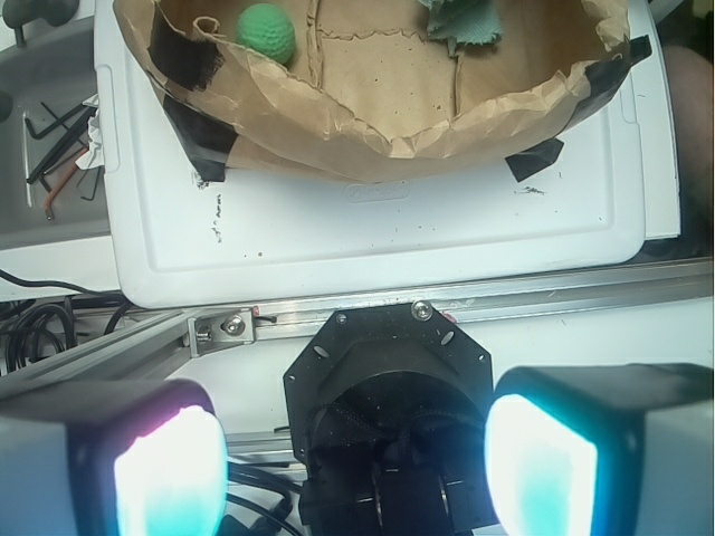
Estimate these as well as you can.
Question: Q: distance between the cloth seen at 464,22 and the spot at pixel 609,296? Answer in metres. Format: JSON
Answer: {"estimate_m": 0.223}

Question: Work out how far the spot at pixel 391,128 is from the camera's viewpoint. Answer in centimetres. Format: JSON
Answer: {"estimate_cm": 25.5}

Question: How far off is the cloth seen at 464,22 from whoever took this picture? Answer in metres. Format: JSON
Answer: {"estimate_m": 0.246}

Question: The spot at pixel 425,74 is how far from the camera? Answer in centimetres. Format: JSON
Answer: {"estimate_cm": 25.6}

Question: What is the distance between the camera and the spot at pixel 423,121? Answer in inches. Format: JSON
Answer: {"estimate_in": 10.0}

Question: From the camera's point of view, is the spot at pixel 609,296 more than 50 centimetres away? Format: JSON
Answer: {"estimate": false}

